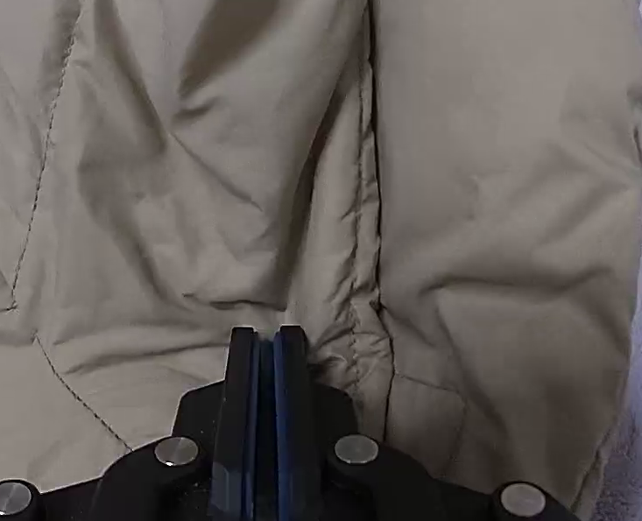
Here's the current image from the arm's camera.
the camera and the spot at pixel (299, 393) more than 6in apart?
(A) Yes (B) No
B
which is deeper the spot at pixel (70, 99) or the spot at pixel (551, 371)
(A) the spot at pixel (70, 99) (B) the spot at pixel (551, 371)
A
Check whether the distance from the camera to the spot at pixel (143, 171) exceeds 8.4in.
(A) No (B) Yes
A
